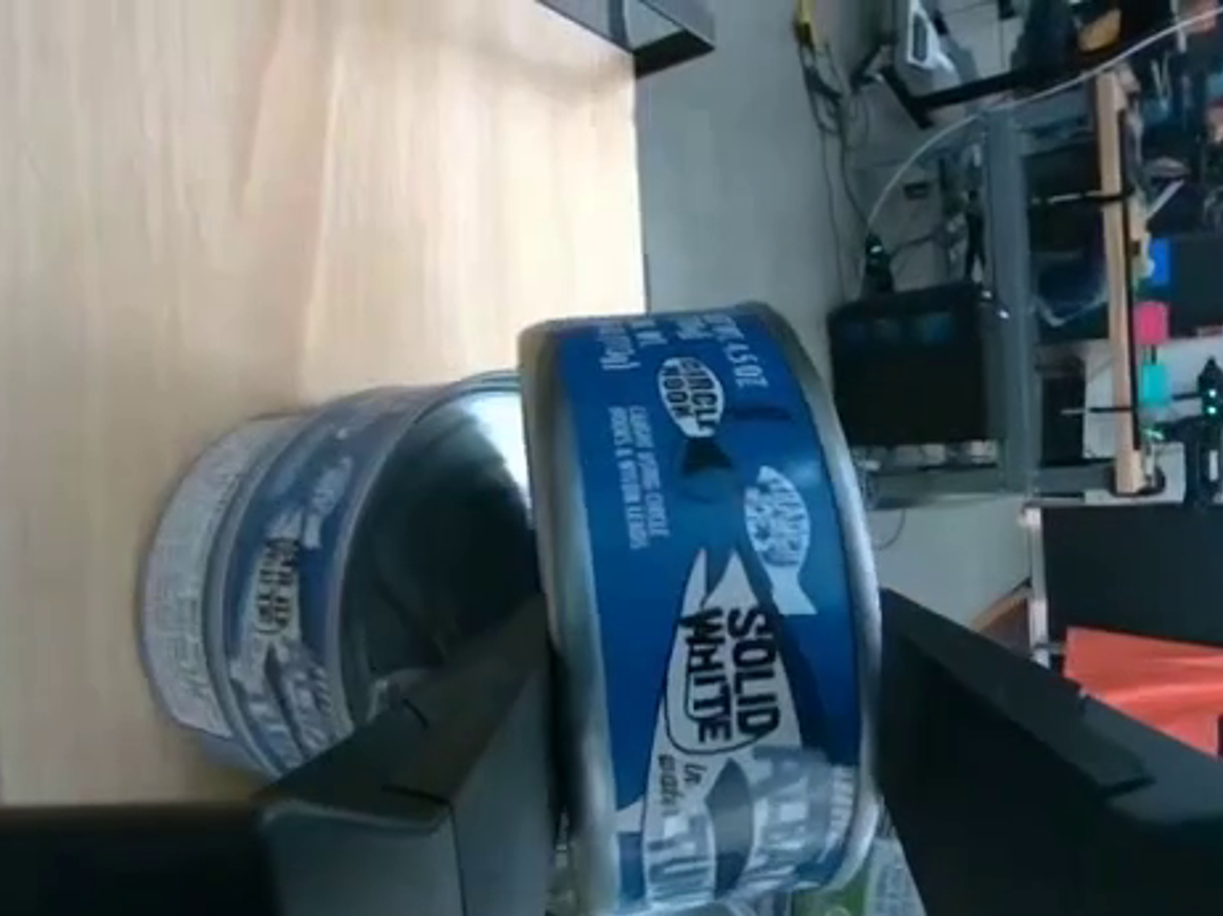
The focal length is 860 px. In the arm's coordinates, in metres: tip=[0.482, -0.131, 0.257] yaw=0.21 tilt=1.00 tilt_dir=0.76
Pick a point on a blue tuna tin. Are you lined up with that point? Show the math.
Blue tuna tin: pixel (694, 583)
Spot straight below the gripper: (237, 598)
Gap right in the image ~ -0.021 m (as if seen from straight overhead; perspective puts the point's pixel right of the landing spot)
Gap up in the image ~ 0.006 m
Image right, in the arm's axes = (cos(yaw), sin(yaw)) = (cos(0.21), sin(0.21)) = (0.978, 0.208)
Image up, in the arm's axes = (-sin(yaw), cos(yaw)) = (-0.208, 0.978)
Move = gap right * image right + gap up * image up = -0.021 * (0.978, 0.208) + 0.006 * (-0.208, 0.978) = (-0.022, 0.001) m
New position = tip + move = (0.482, -0.131) + (-0.022, 0.001) = (0.460, -0.130) m
Length of the move = sqrt((-0.022)**2 + 0.001**2) = 0.022 m
Lined up (within 0.02 m)? 0.022 >= 0.02, so no
